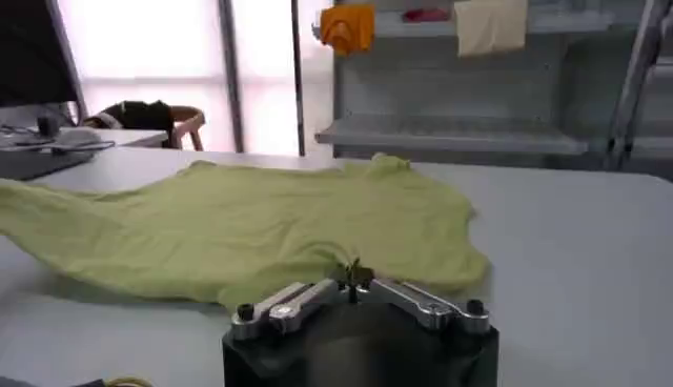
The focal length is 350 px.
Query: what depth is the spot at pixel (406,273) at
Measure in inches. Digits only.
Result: 13.2
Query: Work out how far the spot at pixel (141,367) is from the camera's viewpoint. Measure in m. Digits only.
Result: 0.241
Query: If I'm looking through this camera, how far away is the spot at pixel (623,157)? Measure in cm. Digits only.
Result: 98.1
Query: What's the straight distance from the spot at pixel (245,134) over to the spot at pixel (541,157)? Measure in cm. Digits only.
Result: 155.1
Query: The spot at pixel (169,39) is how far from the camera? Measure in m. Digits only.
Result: 2.006
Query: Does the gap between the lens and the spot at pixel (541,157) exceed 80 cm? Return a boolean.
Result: true
